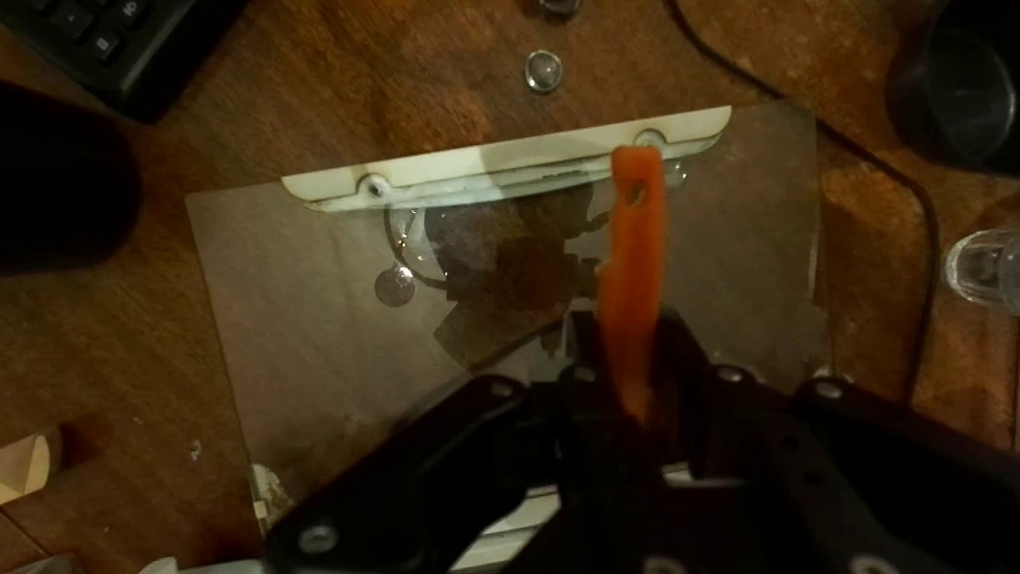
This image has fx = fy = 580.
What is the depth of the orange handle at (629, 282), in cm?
14.7
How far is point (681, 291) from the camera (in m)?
0.300
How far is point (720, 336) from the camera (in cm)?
30.4
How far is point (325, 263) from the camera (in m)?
0.276
